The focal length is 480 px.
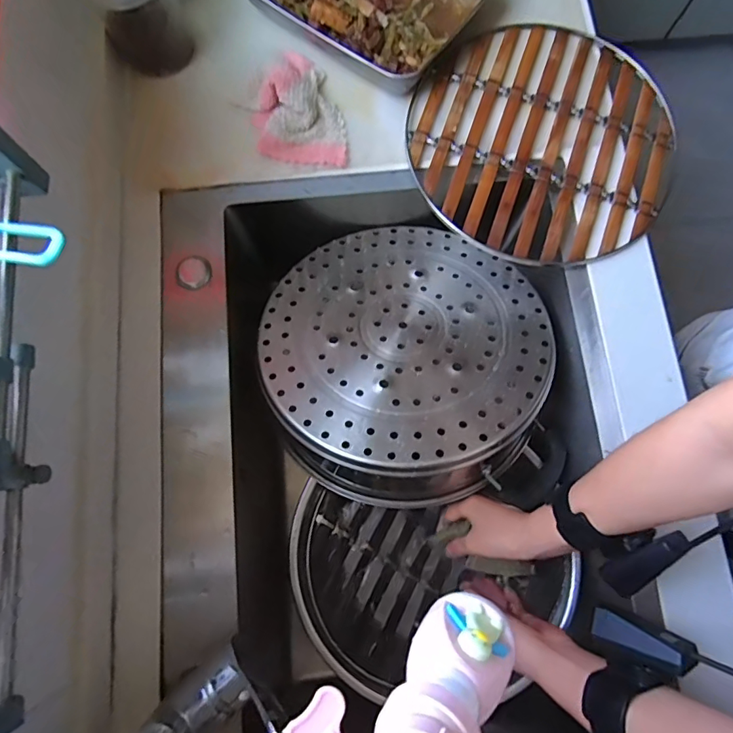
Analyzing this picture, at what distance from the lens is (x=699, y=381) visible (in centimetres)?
57.2

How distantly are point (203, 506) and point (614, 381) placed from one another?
514mm

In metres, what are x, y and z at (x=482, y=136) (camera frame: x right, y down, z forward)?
(0.133, -0.264, 0.548)

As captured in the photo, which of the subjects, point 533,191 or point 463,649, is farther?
point 533,191

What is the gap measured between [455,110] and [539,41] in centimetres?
14.3

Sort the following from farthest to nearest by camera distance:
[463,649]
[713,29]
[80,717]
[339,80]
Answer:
1. [713,29]
2. [339,80]
3. [80,717]
4. [463,649]

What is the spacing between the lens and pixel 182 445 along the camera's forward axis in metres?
0.634

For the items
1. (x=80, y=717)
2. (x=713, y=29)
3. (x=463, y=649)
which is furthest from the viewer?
(x=713, y=29)

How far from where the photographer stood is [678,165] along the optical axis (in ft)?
4.679

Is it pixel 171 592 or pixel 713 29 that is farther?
pixel 713 29

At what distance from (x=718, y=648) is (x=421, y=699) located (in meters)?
0.426

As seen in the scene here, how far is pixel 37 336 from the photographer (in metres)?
0.435

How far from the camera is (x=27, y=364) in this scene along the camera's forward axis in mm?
303

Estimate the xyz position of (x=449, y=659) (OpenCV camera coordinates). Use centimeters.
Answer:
(3.6, 12.7, 20.8)

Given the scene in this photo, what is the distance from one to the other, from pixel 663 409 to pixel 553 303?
0.500 ft

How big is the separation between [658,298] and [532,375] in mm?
160

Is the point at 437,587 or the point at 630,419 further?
the point at 437,587

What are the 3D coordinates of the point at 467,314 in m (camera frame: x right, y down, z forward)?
(0.111, -0.057, 0.527)

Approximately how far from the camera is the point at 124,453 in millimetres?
484

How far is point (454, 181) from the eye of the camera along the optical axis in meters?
0.532

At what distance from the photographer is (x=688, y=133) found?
4.883 ft

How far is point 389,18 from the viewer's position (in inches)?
21.76

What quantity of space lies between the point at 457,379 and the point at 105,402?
351 mm
